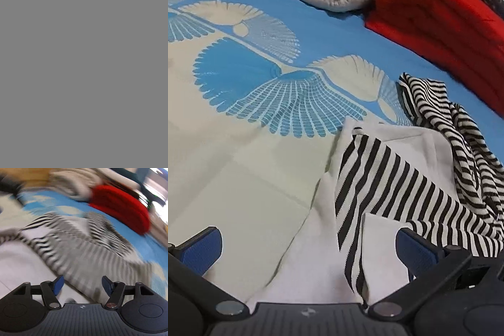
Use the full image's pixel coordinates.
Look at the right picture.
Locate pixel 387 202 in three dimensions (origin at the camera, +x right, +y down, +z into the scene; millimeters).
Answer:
(57, 37, 288)

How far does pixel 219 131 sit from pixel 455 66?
684 mm

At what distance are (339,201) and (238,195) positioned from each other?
0.094 metres

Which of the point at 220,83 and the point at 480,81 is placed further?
the point at 480,81

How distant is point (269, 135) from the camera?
11.52 inches

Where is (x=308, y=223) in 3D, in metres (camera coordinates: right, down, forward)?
(-0.025, 0.052, 0.243)

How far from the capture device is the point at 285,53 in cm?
42.1

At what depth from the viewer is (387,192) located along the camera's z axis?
0.961 feet

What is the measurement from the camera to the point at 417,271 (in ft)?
0.372

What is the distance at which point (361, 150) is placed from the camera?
11.94 inches

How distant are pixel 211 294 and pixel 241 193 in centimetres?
18.3

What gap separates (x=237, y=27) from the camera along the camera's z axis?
1.366 feet

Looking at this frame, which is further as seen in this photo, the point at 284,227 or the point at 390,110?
the point at 390,110

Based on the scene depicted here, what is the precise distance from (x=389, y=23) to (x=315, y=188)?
0.605 meters

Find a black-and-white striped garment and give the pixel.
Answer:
[390, 183]

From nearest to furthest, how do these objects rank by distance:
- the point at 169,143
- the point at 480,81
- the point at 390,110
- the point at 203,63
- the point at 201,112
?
the point at 169,143, the point at 201,112, the point at 203,63, the point at 390,110, the point at 480,81

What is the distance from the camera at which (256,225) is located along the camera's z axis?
22.5cm

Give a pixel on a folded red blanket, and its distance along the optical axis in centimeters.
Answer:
(451, 32), 61.1 centimeters

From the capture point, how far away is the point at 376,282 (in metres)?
0.219
